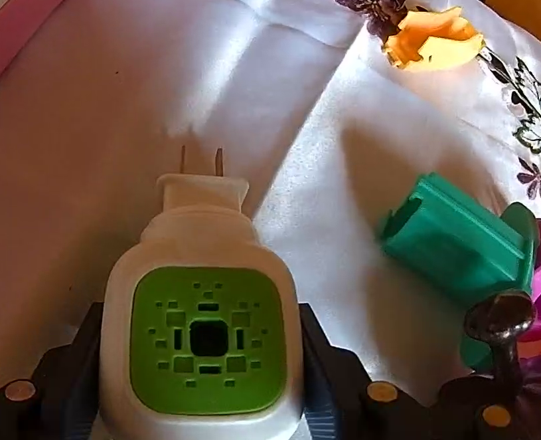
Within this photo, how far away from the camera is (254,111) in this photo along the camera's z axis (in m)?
0.166

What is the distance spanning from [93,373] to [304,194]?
0.100 m

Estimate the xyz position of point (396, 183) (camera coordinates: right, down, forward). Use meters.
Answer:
(0.055, -0.015, 0.170)

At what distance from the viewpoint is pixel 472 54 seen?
0.695 feet

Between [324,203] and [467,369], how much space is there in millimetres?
90

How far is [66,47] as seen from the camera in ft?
0.518

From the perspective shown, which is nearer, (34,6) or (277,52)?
(34,6)

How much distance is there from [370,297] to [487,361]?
51 mm

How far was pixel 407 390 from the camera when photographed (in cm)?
13.4

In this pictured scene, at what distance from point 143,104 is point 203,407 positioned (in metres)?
0.120

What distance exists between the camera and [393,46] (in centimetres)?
20.5

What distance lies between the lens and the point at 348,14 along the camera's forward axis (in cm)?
21.4

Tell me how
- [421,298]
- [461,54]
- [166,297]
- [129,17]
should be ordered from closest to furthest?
[166,297], [421,298], [129,17], [461,54]

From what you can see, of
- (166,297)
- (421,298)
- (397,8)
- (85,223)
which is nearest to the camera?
(166,297)

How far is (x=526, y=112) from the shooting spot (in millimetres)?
223

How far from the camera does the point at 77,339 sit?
3.42 inches

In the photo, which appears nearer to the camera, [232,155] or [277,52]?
[232,155]

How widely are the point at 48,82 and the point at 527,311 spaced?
0.648 ft

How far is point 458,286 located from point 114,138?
5.60 inches

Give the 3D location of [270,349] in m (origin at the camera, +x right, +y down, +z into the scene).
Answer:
(0.001, 0.030, 0.091)

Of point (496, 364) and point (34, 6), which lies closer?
point (496, 364)

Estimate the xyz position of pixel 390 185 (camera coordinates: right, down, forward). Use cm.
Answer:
(5.2, -1.4, 16.9)

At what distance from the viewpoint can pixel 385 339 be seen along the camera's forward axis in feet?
0.460
